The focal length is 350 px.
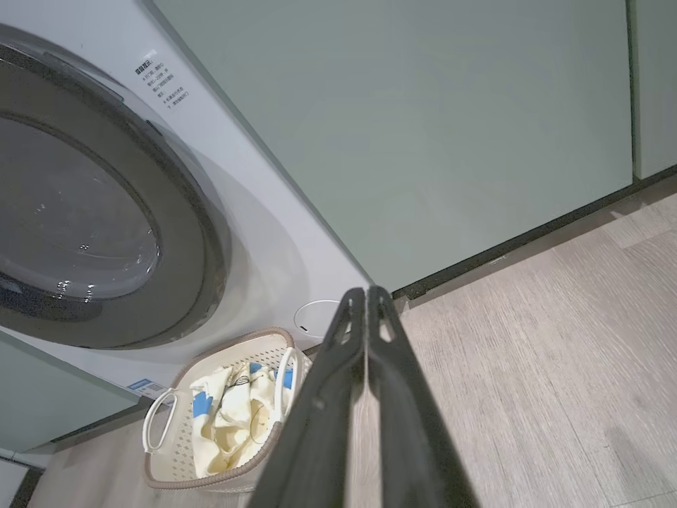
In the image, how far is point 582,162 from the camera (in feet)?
1.436

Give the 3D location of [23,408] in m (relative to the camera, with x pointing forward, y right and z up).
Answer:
(0.800, -0.708, -0.347)

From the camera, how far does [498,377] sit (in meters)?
0.477

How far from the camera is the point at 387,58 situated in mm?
349

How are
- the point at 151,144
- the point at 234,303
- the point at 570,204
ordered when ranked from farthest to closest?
1. the point at 234,303
2. the point at 570,204
3. the point at 151,144

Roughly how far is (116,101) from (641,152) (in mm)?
638

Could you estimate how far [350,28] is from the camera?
0.331 meters

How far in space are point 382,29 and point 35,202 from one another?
489 mm

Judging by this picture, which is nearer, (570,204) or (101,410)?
(570,204)

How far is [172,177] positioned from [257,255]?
0.165m

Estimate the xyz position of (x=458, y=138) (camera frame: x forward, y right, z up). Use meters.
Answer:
(0.409, 0.145, 0.140)

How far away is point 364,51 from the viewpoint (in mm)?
345

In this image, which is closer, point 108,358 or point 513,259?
point 513,259

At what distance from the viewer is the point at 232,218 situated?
0.473 metres

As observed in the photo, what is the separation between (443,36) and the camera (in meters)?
0.336

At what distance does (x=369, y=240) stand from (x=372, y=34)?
263 mm

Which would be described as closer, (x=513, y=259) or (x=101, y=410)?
(x=513, y=259)

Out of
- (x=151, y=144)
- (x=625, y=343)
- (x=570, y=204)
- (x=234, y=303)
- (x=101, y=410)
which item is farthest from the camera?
(x=101, y=410)

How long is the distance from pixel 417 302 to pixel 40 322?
0.620 metres

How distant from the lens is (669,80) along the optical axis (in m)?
0.364

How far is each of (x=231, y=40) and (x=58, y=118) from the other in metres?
0.191

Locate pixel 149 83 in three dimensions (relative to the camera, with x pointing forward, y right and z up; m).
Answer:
(0.359, -0.190, 0.172)

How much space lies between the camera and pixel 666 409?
34.7cm
